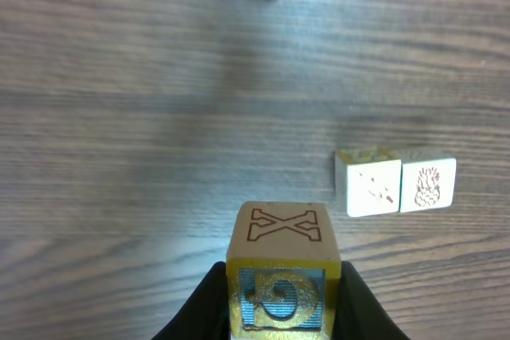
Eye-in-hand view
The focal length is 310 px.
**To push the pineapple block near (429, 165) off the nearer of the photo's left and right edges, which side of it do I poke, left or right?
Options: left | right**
left

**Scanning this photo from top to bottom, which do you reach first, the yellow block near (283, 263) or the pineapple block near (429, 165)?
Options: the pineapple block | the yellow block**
the pineapple block

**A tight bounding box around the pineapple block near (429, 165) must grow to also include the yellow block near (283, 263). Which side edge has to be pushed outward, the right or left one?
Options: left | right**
left

